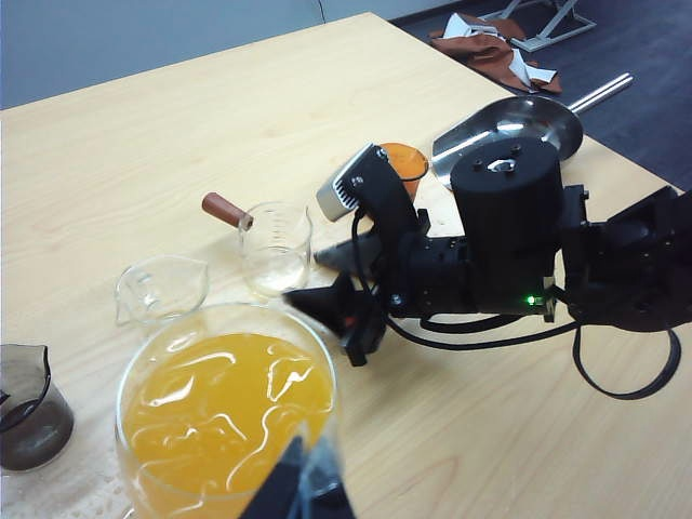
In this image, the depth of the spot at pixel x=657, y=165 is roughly 81.7 in.
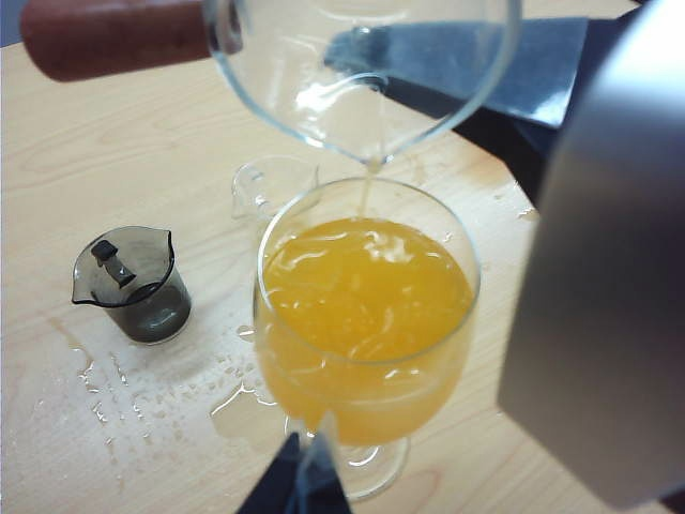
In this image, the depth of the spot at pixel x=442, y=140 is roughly 17.9 in.
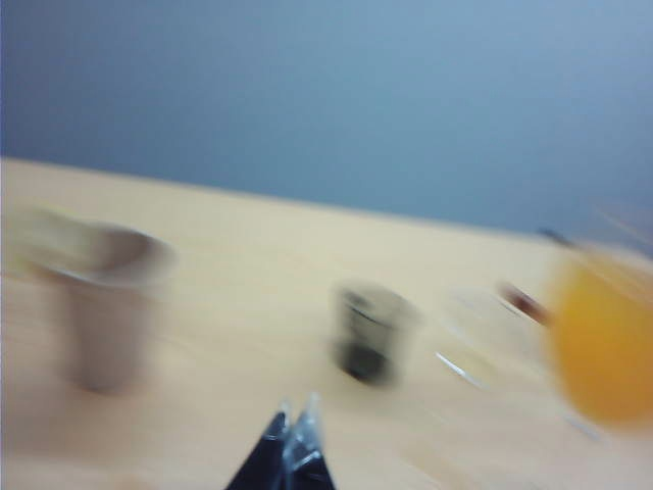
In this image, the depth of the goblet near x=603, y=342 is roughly 8.4 in.
